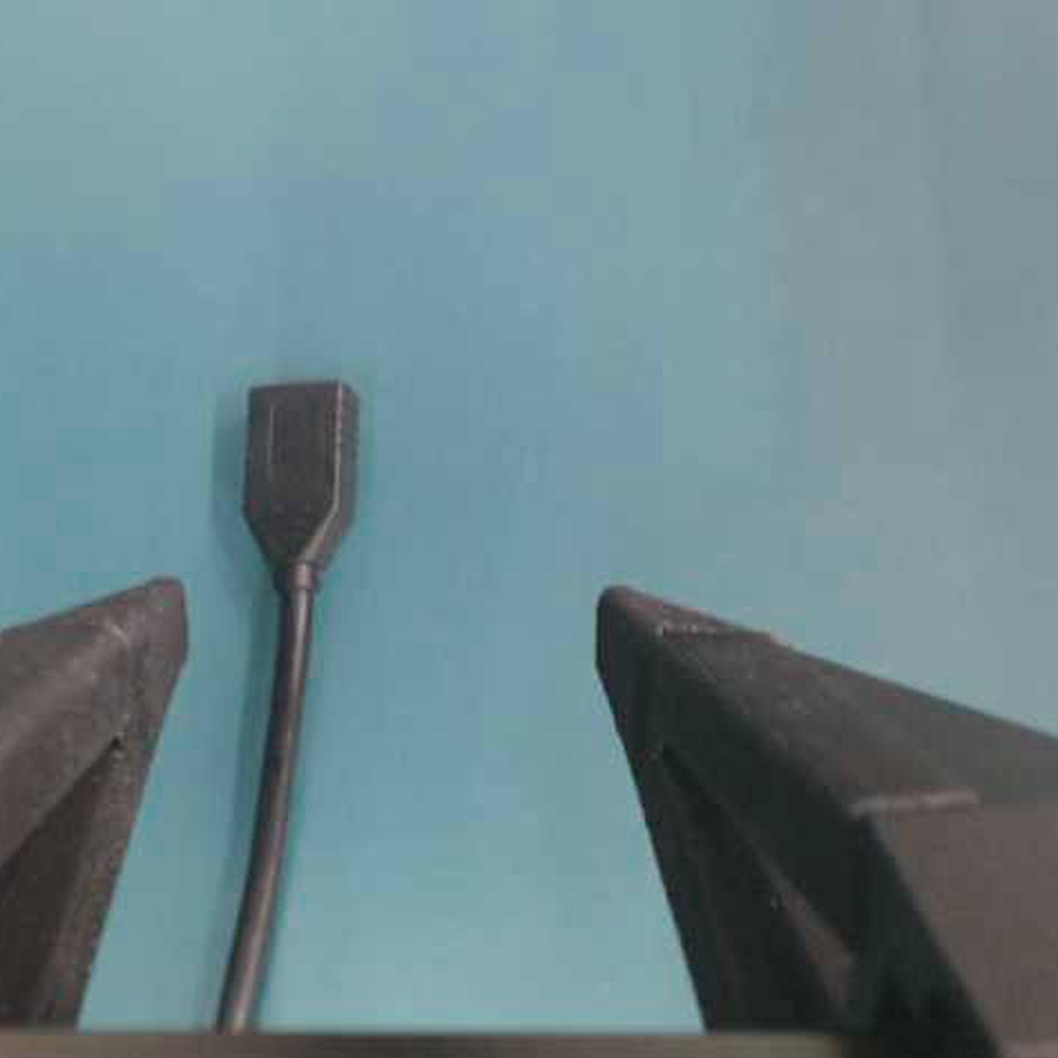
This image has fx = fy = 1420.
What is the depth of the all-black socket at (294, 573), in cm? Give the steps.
Physical size ~ 8.7 cm
Edge pixels: (277, 913), (304, 383)
Apparent size = sqrt((304 - 277)**2 + (913 - 383)**2) = 531 px
Depth = focal length * physical size / apparent size = 1420 * 8.7 / 531 = 23.3 cm
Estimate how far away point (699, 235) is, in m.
0.246
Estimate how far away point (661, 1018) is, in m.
0.221
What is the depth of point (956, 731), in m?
0.093
